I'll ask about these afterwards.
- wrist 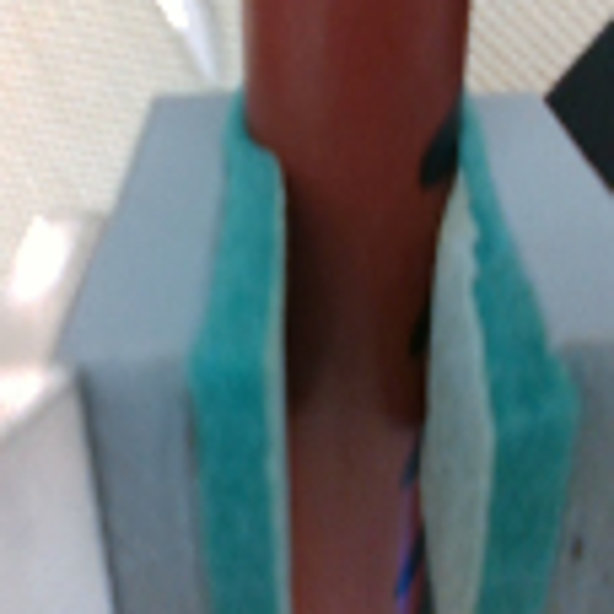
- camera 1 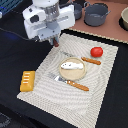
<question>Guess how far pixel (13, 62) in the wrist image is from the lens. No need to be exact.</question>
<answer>165 millimetres</answer>
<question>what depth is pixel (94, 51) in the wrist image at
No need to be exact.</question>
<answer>165 millimetres</answer>
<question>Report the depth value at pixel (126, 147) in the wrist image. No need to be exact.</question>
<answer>171 millimetres</answer>
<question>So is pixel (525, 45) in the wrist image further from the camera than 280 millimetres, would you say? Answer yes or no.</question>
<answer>no</answer>
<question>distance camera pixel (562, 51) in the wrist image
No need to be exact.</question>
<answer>162 millimetres</answer>
